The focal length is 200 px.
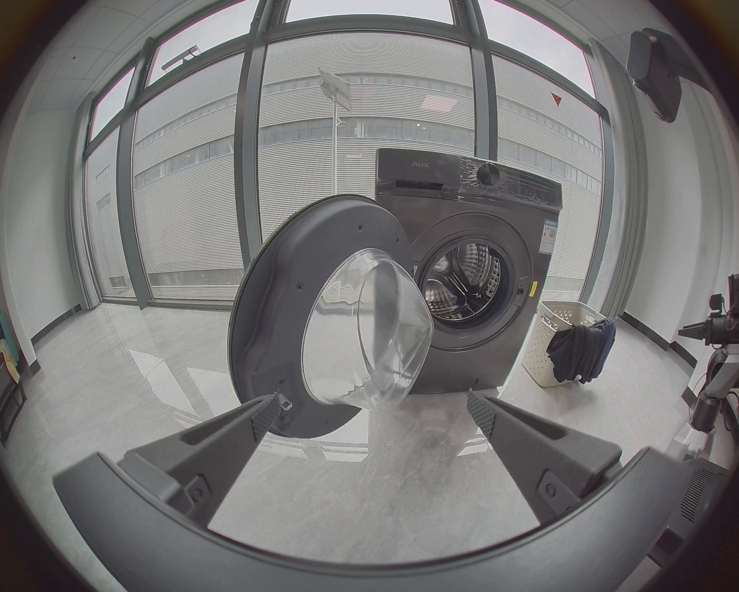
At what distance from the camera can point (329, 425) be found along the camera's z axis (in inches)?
12.84

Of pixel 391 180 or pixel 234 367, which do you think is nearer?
pixel 234 367

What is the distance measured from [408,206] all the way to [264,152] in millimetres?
1169

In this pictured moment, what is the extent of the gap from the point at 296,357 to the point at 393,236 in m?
0.27

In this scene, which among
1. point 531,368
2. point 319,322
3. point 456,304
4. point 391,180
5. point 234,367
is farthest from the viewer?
point 531,368

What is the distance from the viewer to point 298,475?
0.45 m

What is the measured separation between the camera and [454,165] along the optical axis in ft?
1.40

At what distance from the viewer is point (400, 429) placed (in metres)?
0.61

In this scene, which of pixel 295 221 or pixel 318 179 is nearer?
pixel 295 221

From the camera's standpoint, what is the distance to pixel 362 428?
62.0 cm

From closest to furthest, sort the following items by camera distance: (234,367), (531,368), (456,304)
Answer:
(234,367)
(456,304)
(531,368)

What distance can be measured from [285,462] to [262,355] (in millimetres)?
546

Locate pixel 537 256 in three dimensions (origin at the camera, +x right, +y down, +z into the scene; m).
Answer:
(0.530, -0.123, 0.509)

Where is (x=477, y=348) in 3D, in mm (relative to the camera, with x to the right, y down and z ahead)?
(385, 189, 646)

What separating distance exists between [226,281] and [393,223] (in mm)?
1526

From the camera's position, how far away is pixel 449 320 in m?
0.68

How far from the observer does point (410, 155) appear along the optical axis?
427 millimetres

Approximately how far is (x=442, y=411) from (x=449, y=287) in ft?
1.56

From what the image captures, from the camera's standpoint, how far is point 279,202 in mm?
1158

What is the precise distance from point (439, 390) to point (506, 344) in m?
0.31

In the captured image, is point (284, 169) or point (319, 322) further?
point (284, 169)

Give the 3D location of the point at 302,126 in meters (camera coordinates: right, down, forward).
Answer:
(-0.408, -1.040, 0.967)

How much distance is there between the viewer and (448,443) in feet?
1.81
